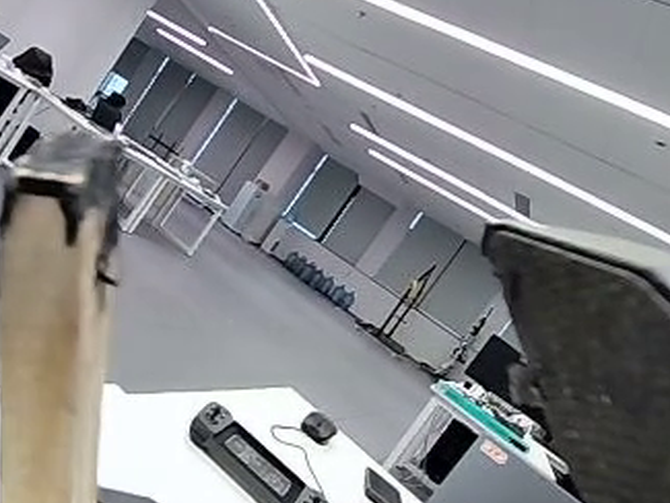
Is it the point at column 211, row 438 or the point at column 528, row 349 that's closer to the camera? the point at column 528, row 349
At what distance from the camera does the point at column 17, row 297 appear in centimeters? 9.8 cm
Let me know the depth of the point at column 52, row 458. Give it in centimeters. 11.4 cm
